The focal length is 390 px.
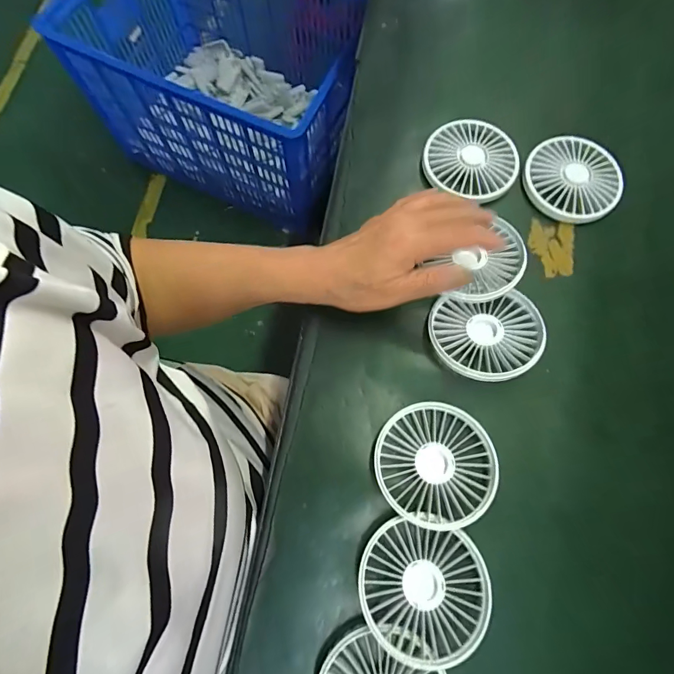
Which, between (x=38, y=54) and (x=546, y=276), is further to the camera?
(x=38, y=54)

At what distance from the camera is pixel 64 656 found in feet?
0.49

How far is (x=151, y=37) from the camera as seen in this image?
110.4 centimetres

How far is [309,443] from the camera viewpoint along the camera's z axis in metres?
0.31

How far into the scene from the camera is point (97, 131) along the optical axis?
1226mm

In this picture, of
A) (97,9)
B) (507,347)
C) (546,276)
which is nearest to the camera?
(507,347)

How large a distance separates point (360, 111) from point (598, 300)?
29.7 centimetres

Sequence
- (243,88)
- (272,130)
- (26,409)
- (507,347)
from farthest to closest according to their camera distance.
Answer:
1. (243,88)
2. (272,130)
3. (507,347)
4. (26,409)

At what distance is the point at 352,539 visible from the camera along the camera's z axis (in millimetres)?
287

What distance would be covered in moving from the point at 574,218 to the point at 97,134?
138.9cm

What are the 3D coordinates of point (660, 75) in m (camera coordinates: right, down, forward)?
(0.349, -0.282, 0.425)

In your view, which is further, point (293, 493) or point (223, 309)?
point (223, 309)

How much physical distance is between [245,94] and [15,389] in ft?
4.31

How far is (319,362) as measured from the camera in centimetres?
33.5

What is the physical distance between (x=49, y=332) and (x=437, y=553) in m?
0.28

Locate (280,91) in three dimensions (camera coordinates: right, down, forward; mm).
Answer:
(-168, -722, 1160)

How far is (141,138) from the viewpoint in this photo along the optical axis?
3.607 feet

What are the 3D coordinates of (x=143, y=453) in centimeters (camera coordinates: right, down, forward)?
(-9.8, 5.9, 19.9)

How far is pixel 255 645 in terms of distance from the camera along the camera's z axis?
27.6 centimetres

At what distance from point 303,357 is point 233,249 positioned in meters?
0.11

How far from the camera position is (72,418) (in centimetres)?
17.4

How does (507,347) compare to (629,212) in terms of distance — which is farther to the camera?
(629,212)

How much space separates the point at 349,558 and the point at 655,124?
1.616 feet
